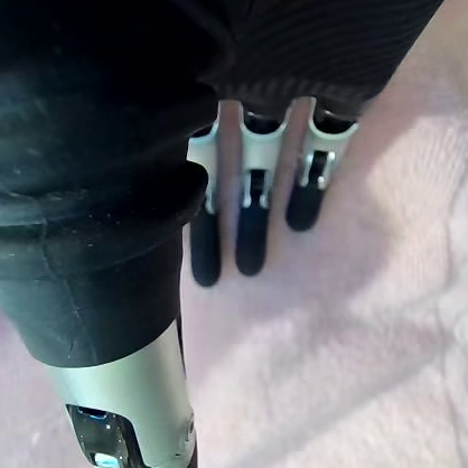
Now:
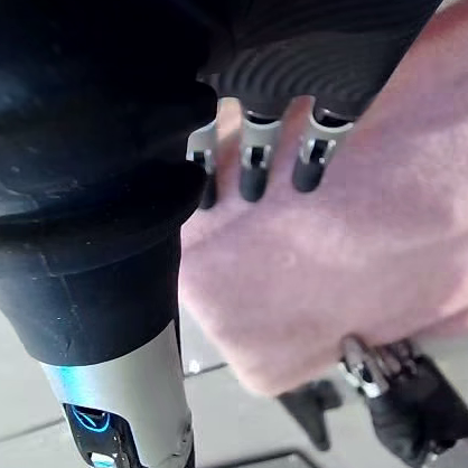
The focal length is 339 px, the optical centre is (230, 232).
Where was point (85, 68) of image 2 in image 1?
on the gripper
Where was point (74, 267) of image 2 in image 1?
on the gripper
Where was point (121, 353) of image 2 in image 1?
on the gripper
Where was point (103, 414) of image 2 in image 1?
on the gripper
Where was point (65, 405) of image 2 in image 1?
on the gripper
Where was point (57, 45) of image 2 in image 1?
on the gripper
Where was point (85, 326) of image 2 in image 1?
on the gripper
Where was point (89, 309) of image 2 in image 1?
on the gripper
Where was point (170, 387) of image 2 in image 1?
on the gripper
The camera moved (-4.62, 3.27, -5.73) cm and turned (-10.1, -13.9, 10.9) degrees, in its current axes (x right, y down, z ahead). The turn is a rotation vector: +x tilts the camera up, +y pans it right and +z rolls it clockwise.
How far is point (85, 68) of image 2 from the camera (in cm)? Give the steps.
Match in image 1: it moves with the camera, so can't triangulate
Depth ~ 4.4 cm
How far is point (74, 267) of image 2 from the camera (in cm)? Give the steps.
Match in image 1: it moves with the camera, so can't triangulate
Depth ~ 5.8 cm
